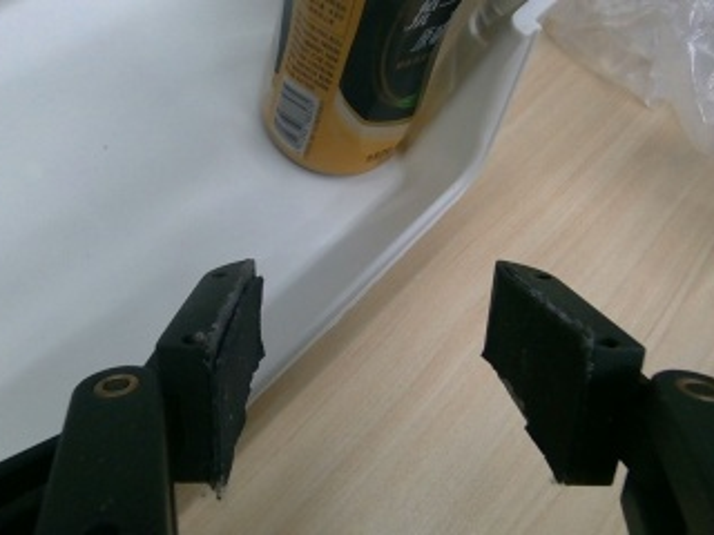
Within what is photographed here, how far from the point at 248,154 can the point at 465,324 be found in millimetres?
108

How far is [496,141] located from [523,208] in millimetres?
33

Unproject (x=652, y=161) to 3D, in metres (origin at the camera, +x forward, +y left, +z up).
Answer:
(0.234, -0.139, 0.050)

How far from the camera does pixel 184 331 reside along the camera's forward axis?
0.073 m

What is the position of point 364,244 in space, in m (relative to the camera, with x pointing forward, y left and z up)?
(0.188, -0.003, 0.009)

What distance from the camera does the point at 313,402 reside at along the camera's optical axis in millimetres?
171

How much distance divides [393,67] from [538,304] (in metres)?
0.094

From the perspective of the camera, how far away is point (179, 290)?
17.0cm

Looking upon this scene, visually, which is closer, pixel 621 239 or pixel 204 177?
pixel 204 177

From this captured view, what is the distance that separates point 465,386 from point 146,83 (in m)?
0.173

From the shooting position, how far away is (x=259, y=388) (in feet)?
0.535

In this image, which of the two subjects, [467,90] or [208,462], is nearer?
[208,462]

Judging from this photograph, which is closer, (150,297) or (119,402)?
(119,402)

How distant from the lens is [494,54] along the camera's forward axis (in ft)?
0.460

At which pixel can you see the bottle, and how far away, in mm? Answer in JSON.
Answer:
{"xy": [358, 85], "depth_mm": 152}

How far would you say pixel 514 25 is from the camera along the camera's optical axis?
131 millimetres

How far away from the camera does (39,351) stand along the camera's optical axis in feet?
0.510

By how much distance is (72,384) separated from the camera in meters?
0.154
